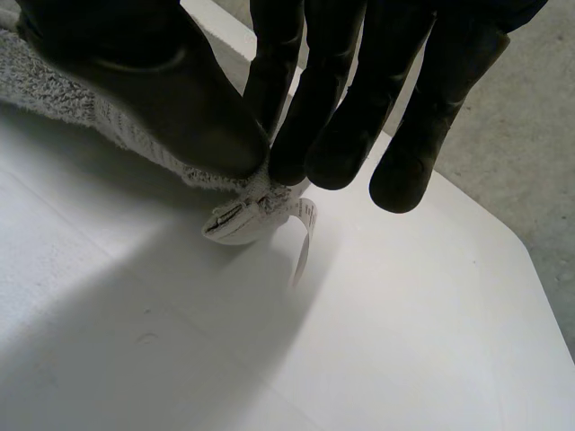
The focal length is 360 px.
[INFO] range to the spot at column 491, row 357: 29.2 centimetres.
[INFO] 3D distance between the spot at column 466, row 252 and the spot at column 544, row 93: 29.7 centimetres.
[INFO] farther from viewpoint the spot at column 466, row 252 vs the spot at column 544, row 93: The spot at column 544, row 93.
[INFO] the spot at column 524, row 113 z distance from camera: 54.3 centimetres.
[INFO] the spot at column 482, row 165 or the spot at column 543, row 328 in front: The spot at column 543, row 328.
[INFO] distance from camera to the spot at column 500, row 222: 61.2 centimetres.
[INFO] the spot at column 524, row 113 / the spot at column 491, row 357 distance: 42.3 centimetres.
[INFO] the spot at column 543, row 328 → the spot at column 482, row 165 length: 29.6 centimetres.
